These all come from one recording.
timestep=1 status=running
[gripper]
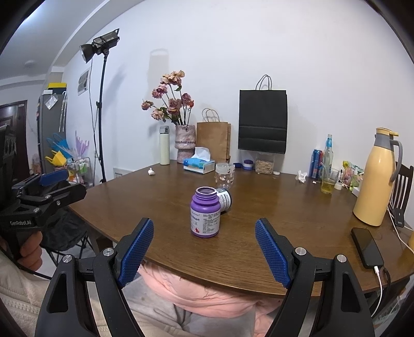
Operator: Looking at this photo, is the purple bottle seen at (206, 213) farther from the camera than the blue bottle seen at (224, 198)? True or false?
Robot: false
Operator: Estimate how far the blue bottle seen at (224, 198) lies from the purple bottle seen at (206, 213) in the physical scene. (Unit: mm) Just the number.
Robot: 110
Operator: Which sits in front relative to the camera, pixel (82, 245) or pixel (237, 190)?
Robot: pixel (237, 190)
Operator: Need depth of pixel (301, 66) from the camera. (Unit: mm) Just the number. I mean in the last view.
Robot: 627
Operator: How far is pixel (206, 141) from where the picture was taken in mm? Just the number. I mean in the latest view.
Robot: 938
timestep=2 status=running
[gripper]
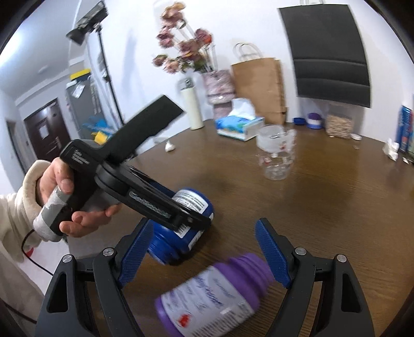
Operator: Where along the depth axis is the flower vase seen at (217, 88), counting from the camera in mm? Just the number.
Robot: 575
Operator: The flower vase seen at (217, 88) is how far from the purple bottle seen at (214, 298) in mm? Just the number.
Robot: 658
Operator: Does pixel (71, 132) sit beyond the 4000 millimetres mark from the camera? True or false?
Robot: false
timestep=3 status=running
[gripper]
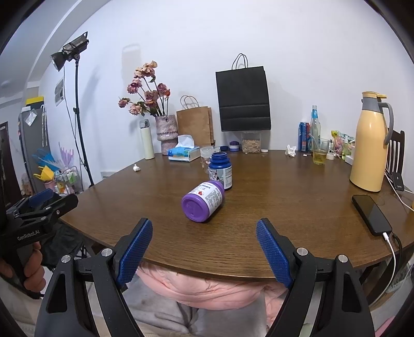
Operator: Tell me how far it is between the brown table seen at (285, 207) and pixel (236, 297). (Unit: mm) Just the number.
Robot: 220
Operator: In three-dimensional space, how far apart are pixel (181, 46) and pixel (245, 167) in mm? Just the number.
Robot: 849
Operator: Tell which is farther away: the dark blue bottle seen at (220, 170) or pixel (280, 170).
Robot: pixel (280, 170)
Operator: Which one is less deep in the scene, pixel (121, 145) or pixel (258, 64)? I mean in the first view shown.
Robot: pixel (258, 64)
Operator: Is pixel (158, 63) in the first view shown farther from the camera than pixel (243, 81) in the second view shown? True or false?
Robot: true
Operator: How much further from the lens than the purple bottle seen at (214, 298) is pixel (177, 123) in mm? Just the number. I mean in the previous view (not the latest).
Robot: 957
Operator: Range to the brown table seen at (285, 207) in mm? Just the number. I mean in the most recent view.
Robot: 324
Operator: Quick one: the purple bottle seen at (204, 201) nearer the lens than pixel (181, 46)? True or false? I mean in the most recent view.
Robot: true
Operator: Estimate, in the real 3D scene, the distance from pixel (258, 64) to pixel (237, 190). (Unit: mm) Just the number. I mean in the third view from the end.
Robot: 745
